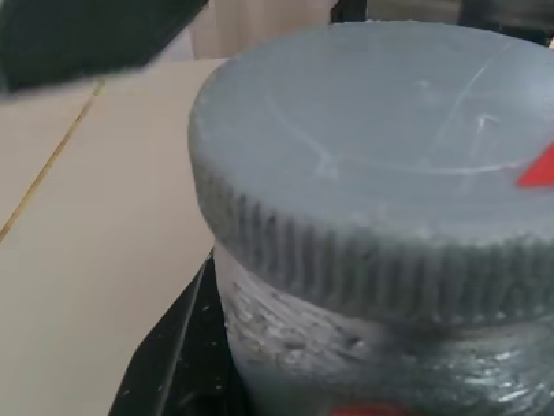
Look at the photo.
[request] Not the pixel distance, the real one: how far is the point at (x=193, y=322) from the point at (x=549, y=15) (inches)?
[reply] ~2.8in
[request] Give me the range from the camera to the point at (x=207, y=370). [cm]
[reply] About 6.2cm from the camera.
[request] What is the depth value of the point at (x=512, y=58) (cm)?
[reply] 6.1cm from the camera.
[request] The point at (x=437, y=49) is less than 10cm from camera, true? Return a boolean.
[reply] True
